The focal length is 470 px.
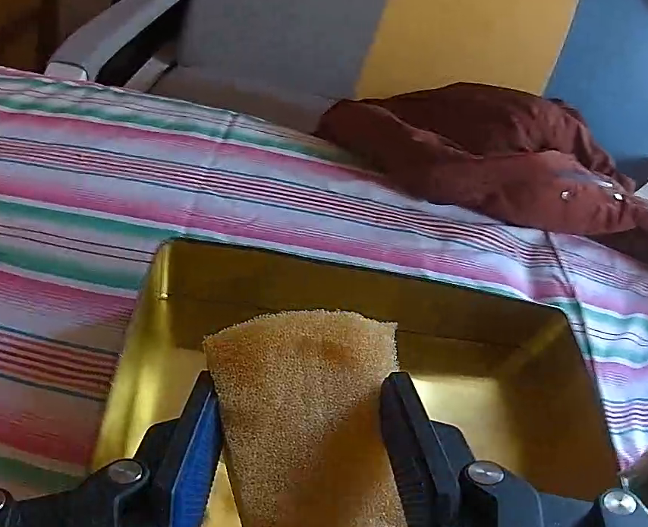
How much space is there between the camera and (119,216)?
313 millimetres

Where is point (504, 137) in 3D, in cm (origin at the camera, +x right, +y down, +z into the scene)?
(20.3, -14.0, 48.0)

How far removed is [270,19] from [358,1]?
0.577 feet

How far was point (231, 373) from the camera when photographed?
0.384 ft

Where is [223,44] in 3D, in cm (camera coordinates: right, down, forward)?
(-20.0, -44.3, 85.5)

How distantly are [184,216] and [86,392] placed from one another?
0.15 metres

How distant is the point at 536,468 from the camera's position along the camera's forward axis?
27.1 centimetres

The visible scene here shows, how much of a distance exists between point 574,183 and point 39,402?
19.48 inches

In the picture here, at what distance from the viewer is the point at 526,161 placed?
38.5cm

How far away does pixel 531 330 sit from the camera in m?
0.31

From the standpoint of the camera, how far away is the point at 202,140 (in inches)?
15.54

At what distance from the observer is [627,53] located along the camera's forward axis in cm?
81.1

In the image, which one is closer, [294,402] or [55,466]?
[294,402]

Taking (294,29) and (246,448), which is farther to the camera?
(294,29)

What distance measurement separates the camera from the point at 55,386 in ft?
0.73

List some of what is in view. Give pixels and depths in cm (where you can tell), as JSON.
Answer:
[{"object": "orange sponge", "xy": [310, 435], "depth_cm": 11.5}, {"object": "open gold box", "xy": [155, 329]}, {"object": "maroon jacket", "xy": [502, 162], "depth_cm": 38.5}]

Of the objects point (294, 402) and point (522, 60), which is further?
point (522, 60)

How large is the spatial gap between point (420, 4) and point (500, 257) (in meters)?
0.63
